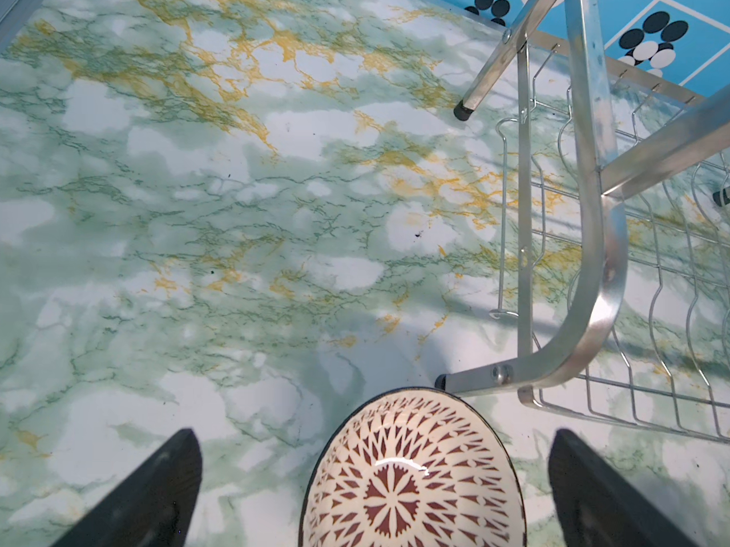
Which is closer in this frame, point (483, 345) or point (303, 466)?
point (303, 466)

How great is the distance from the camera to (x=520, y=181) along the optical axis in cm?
23.8

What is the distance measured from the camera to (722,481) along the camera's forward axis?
317 mm

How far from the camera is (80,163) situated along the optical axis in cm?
25.6

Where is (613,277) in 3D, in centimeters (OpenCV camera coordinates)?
(9.9, 0.1, 15.3)

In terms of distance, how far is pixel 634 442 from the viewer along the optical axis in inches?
12.06

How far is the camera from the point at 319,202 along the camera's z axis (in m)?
0.293

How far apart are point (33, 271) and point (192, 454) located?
0.691 ft

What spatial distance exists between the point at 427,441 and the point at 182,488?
0.174 metres

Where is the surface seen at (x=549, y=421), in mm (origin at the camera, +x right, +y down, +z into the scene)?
(135, 100, 292)

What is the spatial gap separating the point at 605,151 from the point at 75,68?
352mm

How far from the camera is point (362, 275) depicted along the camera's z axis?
0.286 m

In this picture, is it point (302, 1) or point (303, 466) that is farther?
point (302, 1)

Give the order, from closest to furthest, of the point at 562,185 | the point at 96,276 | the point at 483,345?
the point at 96,276 < the point at 483,345 < the point at 562,185

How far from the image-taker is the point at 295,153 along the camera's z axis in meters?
0.300

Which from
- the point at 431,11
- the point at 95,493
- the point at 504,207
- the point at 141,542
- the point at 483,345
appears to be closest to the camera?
the point at 141,542

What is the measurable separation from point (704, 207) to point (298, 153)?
17.08 inches

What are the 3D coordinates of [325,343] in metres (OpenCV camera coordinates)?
(-0.026, 0.042, 0.266)

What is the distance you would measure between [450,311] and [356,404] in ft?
0.312

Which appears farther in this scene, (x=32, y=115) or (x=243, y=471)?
(x=32, y=115)

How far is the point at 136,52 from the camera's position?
290mm

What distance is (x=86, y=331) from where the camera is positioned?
0.232 m
